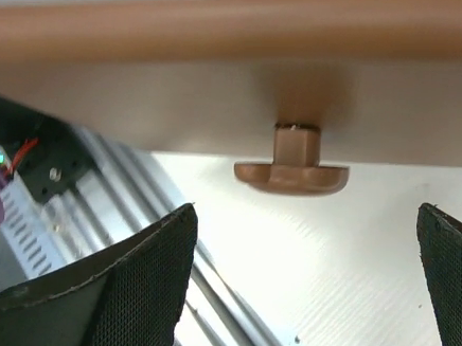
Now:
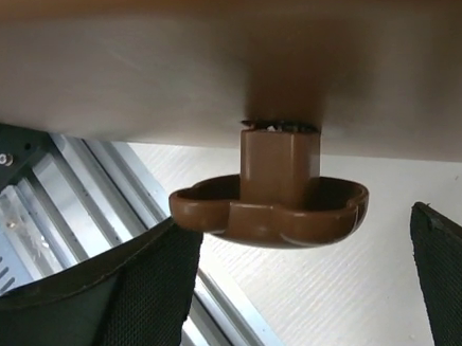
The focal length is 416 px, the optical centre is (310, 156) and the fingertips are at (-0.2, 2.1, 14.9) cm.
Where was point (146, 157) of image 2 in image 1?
[174, 173]
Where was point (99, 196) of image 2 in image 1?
[132, 204]
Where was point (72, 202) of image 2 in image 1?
[109, 210]
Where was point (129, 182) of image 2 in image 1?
[156, 195]
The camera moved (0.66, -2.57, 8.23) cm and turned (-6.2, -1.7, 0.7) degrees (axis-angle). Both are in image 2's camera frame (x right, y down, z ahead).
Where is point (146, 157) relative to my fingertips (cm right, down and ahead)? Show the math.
Same point in image 1: (174, 173)
Lens distortion: small
Corrected for the turn = (174, 173) rotated by (6.2, 1.7, -0.7) degrees = (187, 130)
Shift in x = 187 − 146 = 41 px
Pixels from centre = 187 − 310 = -123 px
Depth = (focal length × move right − pixels from centre × move ahead) / shift = (416 × 0.66 − (-123) × 8.23) / 41 = (274.56 − (-1012.29)) / 41 = 1286.85 / 41 = 31.4 cm
Right of the camera = (x − centre x) × depth / focal length = (146 − 310) × 31.4 / 416 = -12.4 cm
Down from the camera = (y − centre y) × depth / focal length = (157 − 156) × 31.4 / 416 = 0.1 cm
Offset = (right, down, depth) − fingertips = (-12.4, 0.1, 31.4) − (-0.2, 2.1, 14.9) = (-12.2, -2.0, 16.5) cm
Between the fingers? no
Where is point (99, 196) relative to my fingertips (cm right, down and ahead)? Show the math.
Same point in image 1: (132, 204)
Lens distortion: small
Corrected for the turn = (132, 204) rotated by (6.2, 1.7, -0.7) degrees = (148, 161)
Shift in x = 148 − 99 = 49 px
Pixels from centre = 148 − 310 = -162 px
Depth = (focal length × move right − pixels from centre × move ahead) / shift = (416 × 0.66 − (-162) × 8.23) / 49 = (274.56 − (-1333.26)) / 49 = 1607.82 / 49 = 32.8 cm
Right of the camera ≈ -16.9 cm
Down from the camera ≈ 3.2 cm
Offset = (right, down, depth) − fingertips = (-16.9, 3.2, 32.8) − (-0.2, 2.1, 14.9) = (-16.7, 1.1, 17.9) cm
Between the fingers? no
